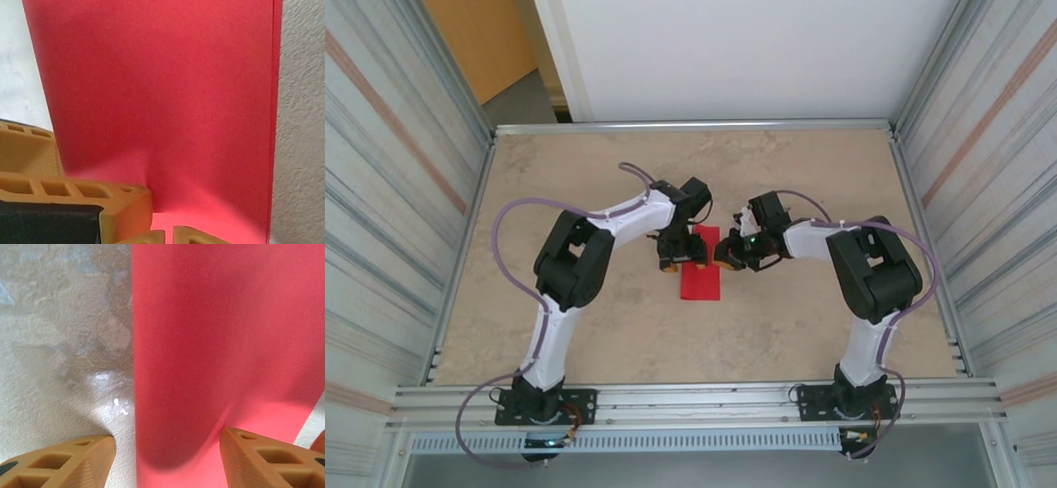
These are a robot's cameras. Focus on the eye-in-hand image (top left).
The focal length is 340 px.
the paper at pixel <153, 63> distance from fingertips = 52mm.
